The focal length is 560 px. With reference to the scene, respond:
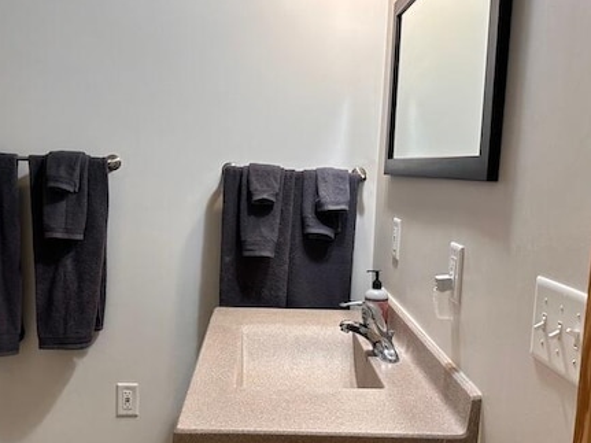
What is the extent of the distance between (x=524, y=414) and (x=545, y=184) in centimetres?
33

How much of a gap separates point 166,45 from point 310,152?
59 centimetres

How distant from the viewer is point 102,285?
6.09 feet

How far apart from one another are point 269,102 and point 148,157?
447 millimetres

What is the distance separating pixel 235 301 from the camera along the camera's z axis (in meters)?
1.83

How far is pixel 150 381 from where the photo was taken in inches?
76.5

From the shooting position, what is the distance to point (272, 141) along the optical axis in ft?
6.27

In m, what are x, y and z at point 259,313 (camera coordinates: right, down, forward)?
(-0.11, 0.29, 1.78)

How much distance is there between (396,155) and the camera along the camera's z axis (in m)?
1.63

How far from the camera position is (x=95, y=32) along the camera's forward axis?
6.08 ft

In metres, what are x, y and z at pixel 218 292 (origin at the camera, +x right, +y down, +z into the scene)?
(-0.27, 0.25, 1.91)

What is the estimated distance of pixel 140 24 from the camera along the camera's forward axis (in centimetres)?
186

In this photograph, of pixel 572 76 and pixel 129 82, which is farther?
pixel 129 82

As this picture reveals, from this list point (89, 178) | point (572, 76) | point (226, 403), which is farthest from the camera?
point (89, 178)

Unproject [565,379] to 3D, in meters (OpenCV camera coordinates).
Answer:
(0.34, 0.20, 0.71)

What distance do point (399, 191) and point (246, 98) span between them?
0.63 m

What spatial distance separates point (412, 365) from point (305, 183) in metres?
0.75

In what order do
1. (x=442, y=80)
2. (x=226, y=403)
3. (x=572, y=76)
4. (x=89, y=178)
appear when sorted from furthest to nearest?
(x=89, y=178), (x=442, y=80), (x=226, y=403), (x=572, y=76)

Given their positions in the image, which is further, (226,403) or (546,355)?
(226,403)

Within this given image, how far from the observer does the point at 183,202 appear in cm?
191

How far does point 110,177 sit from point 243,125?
482mm

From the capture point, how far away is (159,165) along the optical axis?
1893 mm

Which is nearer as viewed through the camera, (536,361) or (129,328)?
(536,361)
